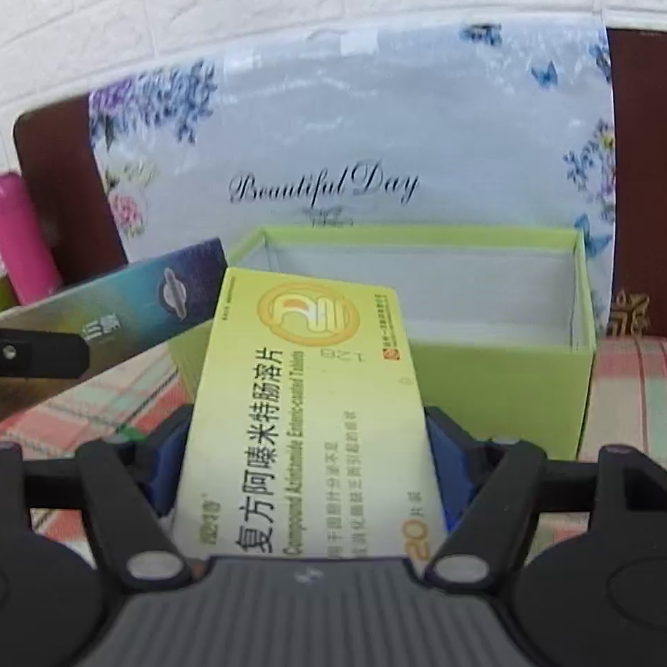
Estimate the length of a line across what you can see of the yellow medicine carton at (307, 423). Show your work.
Actual size ≈ 5.9 cm
Edge pixels: (194, 410), (426, 437)
Apparent size = √((426 − 194)² + (437 − 410)²) = 234 px
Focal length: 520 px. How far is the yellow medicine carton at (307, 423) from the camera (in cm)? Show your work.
Depth = focal length × actual size ÷ apparent size = 520 × 5.9 ÷ 234 = 13.1 cm
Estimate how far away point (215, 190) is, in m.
0.476
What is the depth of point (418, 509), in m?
0.108
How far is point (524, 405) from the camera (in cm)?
26.5
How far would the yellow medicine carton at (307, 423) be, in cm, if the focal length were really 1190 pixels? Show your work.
Depth = focal length × actual size ÷ apparent size = 1190 × 5.9 ÷ 234 = 30.0 cm
